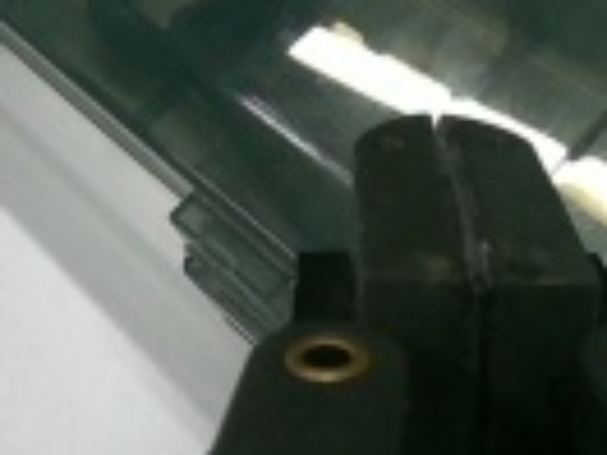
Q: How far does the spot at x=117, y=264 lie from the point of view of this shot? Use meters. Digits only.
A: 0.182
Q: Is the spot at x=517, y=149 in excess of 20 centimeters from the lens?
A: nope
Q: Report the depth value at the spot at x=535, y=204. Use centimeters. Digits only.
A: 8.5
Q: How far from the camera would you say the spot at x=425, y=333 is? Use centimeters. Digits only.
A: 7.8
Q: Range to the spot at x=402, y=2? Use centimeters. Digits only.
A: 19.0
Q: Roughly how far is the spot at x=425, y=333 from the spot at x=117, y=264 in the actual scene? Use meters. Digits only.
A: 0.113
